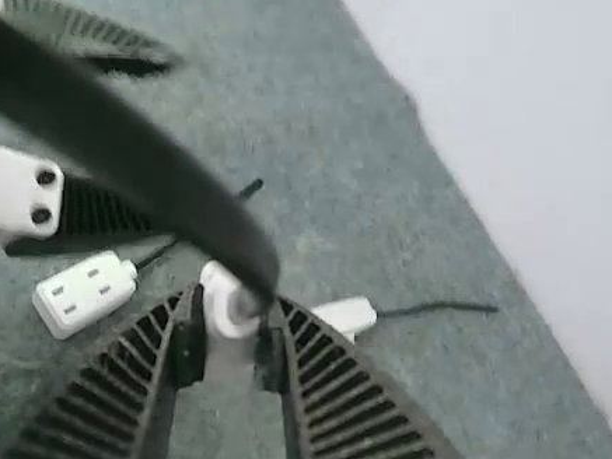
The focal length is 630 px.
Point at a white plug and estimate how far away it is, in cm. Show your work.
Pixel: (94, 287)
Opposite edges: (40, 317), (133, 265)
Size in pixels = √((133 − 40)² + (317 − 265)²) = 107 px
Physical size ≈ 5.6 cm
Depth = focal length × physical size / size in pixels = 630 × 5.6 / 107 = 33.0 cm
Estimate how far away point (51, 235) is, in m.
0.17
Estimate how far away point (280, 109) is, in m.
0.51
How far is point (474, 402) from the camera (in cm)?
44.5
